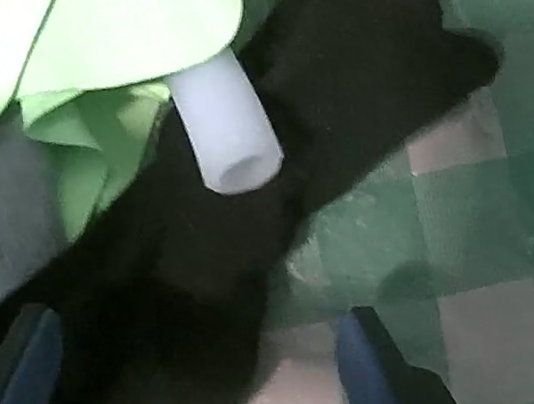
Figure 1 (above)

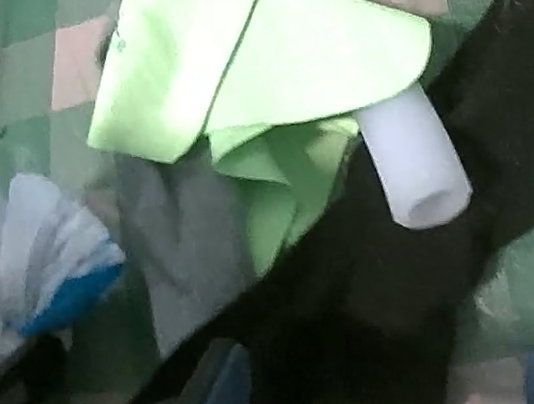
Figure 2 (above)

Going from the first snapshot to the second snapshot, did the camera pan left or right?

Left.

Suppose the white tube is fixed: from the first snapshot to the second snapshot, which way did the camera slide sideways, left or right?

Left.

